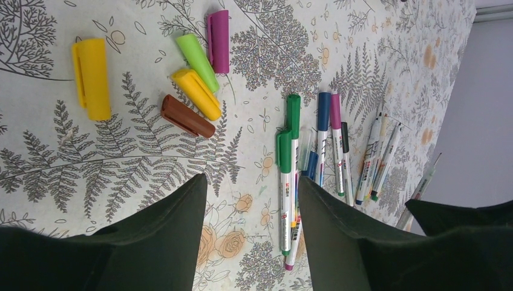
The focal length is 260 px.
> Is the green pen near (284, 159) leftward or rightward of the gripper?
right
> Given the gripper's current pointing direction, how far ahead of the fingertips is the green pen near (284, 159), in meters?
0.071
